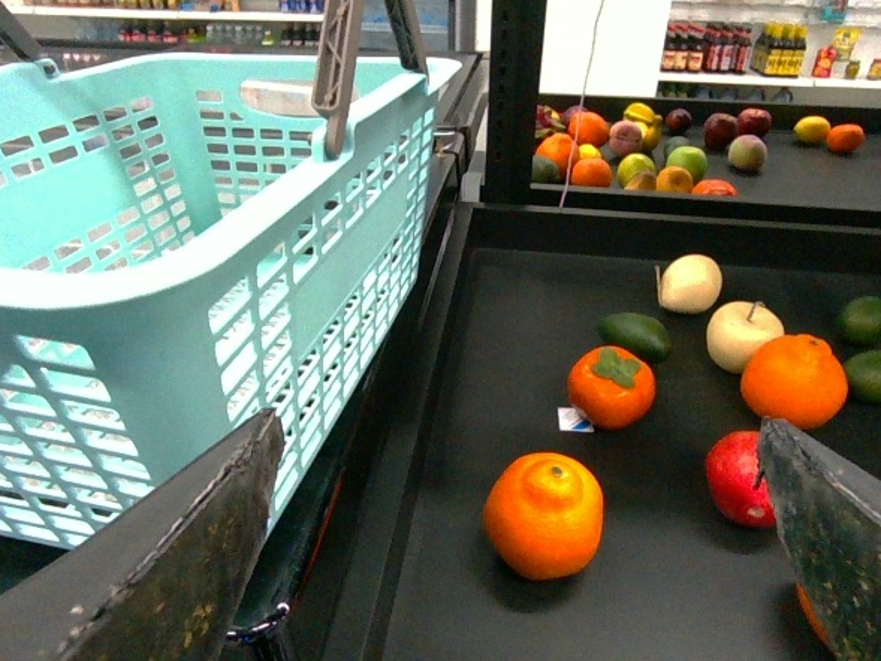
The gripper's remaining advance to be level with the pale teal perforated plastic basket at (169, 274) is 86 millimeters.
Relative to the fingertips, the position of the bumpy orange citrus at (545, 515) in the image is lower.
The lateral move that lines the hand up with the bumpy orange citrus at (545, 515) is 50 millimeters right.
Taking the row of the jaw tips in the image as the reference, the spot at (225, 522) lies below it.
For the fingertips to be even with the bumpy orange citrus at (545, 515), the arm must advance 227 millimeters.
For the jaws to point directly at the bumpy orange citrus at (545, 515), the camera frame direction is down.
